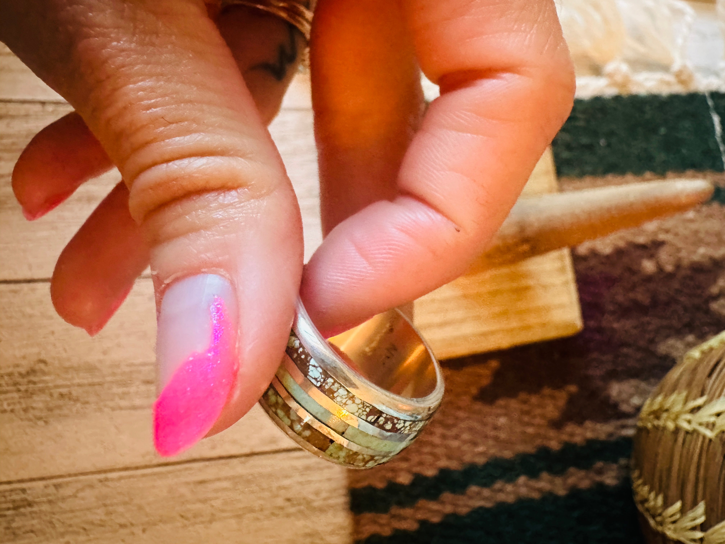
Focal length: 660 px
Is the wooden dowel in front of the silver inlay ring at (355, 389), as seen from the camera? Answer yes or no.
Answer: No.
which one closer to camera, the surface at (36, 26) or the surface at (636, 61)?
Answer: The surface at (36, 26).
Depth of the surface at (481, 449) from the viewer?
Answer: 14.6 cm.
How far does the surface at (565, 317) lie from the point of view of this shot?
Answer: 15.5 cm.
Let me check the distance from the wooden dowel at (586, 216) to the silver inlay ring at (355, 389).
Answer: 8.9 cm.
Based on this photo, what's the distance between the surface at (565, 317) and the surface at (636, 61)?
Answer: 8.7 cm.
